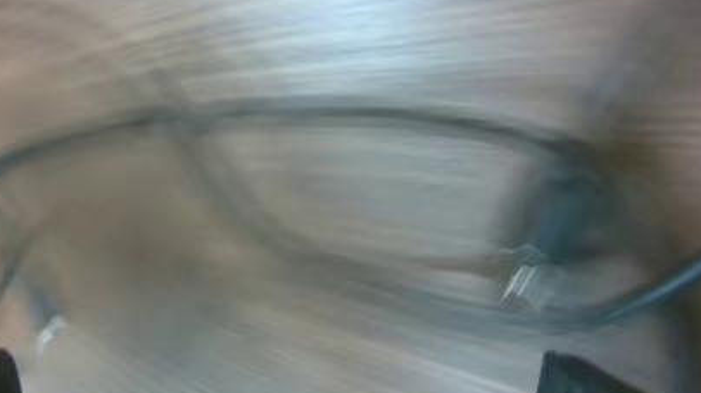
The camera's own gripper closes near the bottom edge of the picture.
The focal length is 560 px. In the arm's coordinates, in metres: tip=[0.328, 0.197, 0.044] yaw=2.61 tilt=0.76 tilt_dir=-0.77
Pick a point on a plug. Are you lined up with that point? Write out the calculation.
Plug: at (537, 268)
Where the gripper would land if it went straight down: (440, 280)
Error right in the image ≈ 0.022 m
Error up in the image ≈ 0.010 m
Image right, in the arm's axes = (cos(yaw), sin(yaw)) = (cos(2.61), sin(2.61)) = (-0.862, 0.507)
Image up, in the arm's axes = (-sin(yaw), cos(yaw)) = (-0.507, -0.862)
Move = error right × image right + error up × image up = 0.022 × (-0.862, 0.507) + 0.010 × (-0.507, -0.862) = (-0.024, 0.003) m
Goal = tip + move = (0.328, 0.197) + (-0.024, 0.003) = (0.304, 0.200) m
Distance to move = √((-0.024)² + 0.003²) = 0.024 m
Lined up (within 0.02 m)? 0.024 ≥ 0.02, so no
